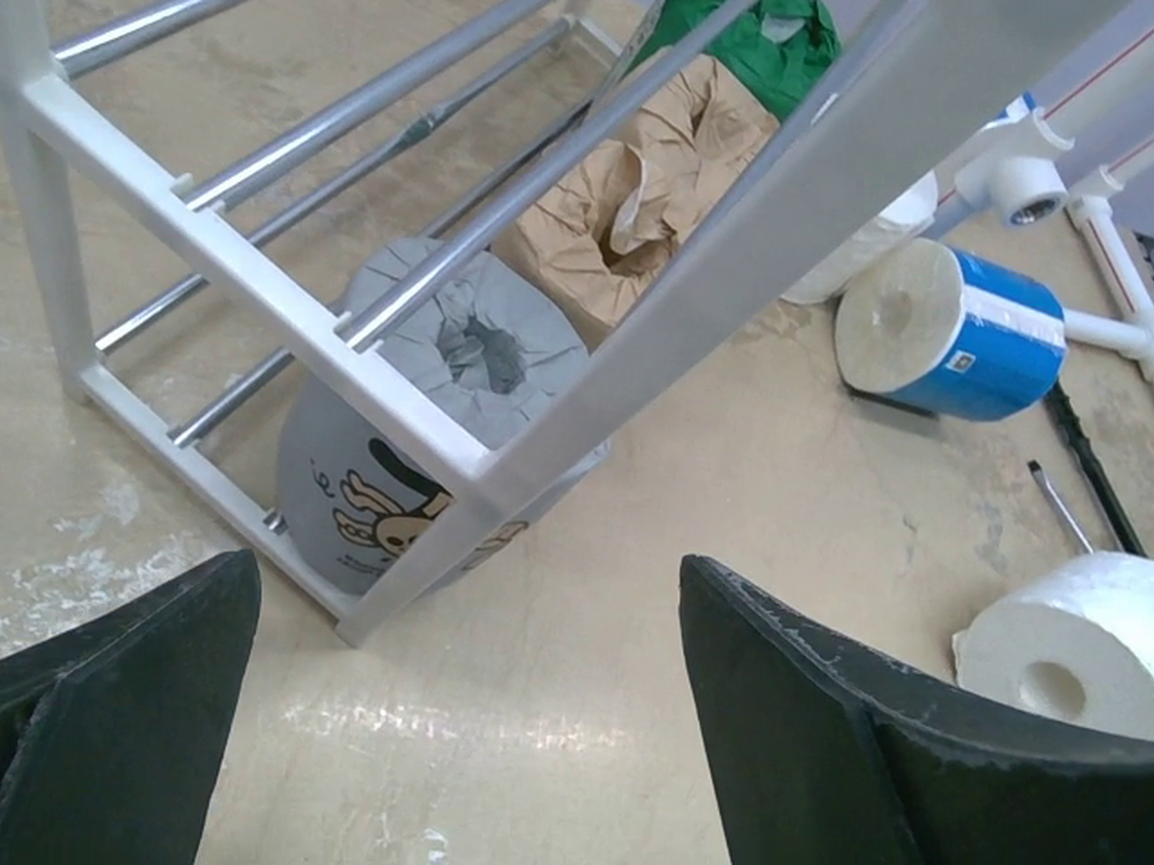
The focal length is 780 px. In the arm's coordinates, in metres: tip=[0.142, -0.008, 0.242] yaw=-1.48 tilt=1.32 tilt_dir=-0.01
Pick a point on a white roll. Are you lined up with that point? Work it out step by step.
White roll: at (1104, 649)
Spot straight below the gripper: (291, 713)
Gap right in the picture ≈ 0.416 m
Gap up in the picture ≈ 0.040 m
Picture right, in the arm's axes = (cos(yaw), sin(yaw)) = (cos(-1.48), sin(-1.48)) = (0.091, -0.996)
Picture up, in the arm's axes = (-sin(yaw), cos(yaw)) = (0.996, 0.091)
Move = gap right × picture right + gap up × picture up = 0.416 × (0.091, -0.996) + 0.040 × (0.996, 0.091) = (0.078, -0.411) m
Target = tip + move = (0.142, -0.008) + (0.078, -0.411) = (0.220, -0.419) m
Length of the move = √(0.078² + (-0.411)²) = 0.418 m
Lined up (within 0.02 m)? 0.418 ≥ 0.02, so no
